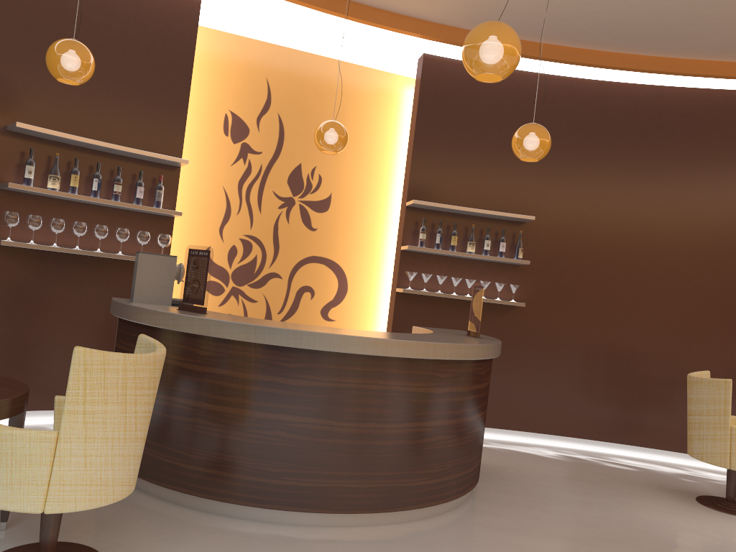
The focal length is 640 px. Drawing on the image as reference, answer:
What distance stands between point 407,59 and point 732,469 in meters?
4.90

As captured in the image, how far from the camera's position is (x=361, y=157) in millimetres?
7030

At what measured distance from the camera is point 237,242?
658 cm

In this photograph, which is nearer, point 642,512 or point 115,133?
point 642,512

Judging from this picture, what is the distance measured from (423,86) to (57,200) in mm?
3570

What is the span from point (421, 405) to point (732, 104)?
4.95 m

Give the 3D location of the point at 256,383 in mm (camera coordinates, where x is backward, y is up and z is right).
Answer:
(-3563, -601, -621)

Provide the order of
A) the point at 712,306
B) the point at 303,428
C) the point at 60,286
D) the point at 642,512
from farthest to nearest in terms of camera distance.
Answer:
the point at 712,306 → the point at 60,286 → the point at 642,512 → the point at 303,428

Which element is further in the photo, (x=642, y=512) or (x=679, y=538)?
(x=642, y=512)

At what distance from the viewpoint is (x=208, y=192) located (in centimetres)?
646

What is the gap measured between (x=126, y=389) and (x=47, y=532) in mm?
772

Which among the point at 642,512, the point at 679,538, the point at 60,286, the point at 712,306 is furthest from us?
the point at 712,306

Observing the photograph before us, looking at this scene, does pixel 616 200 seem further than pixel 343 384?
Yes

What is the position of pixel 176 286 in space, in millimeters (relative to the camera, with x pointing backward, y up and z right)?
(-6377, -104, -1917)

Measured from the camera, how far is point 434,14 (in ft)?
19.6

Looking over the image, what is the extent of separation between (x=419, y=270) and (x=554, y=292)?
143 cm

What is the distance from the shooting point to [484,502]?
4.39 m

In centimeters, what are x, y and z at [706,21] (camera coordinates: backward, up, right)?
(-550, 220, 292)

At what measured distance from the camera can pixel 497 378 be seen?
21.5 ft

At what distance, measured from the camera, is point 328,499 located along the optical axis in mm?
3582

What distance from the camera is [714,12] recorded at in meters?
5.33

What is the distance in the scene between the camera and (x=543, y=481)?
5.10 m

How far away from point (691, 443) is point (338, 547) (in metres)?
3.19
